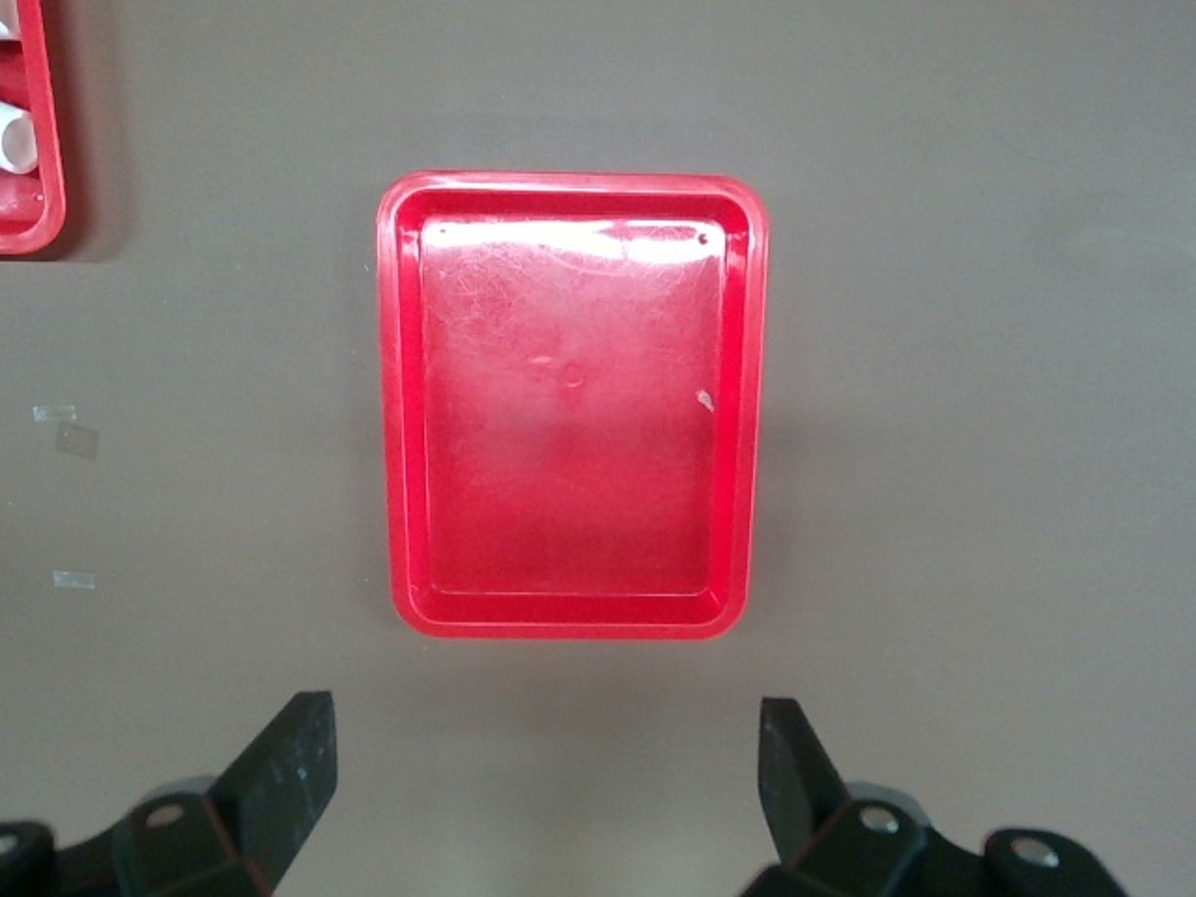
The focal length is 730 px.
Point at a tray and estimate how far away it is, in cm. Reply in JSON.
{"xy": [574, 316], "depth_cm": 52.4}
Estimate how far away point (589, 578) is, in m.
0.56
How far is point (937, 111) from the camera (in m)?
0.50
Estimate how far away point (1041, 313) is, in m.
0.53
